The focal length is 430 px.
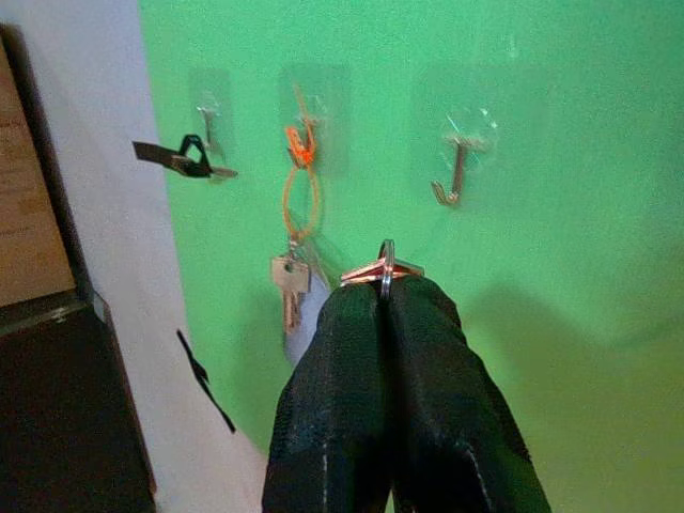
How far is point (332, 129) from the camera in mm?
200

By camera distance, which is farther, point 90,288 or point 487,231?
point 90,288

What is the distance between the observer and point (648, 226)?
11.8cm

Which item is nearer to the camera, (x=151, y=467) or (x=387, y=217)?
(x=387, y=217)

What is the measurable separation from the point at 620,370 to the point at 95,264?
29.11 inches

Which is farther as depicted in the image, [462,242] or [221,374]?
[221,374]

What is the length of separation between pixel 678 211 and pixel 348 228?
0.424ft

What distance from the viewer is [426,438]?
0.195 feet

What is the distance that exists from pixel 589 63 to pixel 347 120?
98 mm

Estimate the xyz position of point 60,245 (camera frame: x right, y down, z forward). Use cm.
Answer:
(-45.1, -0.9, 69.6)

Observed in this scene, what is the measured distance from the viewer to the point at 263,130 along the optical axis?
240 mm

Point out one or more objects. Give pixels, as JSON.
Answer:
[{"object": "metal key ring", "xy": [387, 268]}]

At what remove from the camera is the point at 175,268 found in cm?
40.8

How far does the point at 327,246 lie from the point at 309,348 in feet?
0.499

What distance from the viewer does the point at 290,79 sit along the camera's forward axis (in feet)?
0.696

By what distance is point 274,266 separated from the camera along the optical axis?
0.816 feet

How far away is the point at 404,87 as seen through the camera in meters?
0.164

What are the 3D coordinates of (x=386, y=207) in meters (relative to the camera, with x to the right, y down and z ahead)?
(0.020, -0.019, 0.188)
